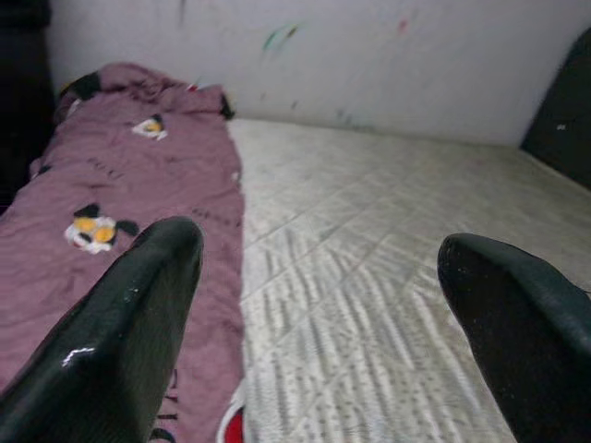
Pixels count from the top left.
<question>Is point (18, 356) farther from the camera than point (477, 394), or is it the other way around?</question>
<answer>point (477, 394)</answer>
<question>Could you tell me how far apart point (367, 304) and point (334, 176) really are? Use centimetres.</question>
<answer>49.9 cm</answer>
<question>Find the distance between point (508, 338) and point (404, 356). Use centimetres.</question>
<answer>54.7 cm</answer>
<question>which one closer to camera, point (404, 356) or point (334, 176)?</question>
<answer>point (404, 356)</answer>
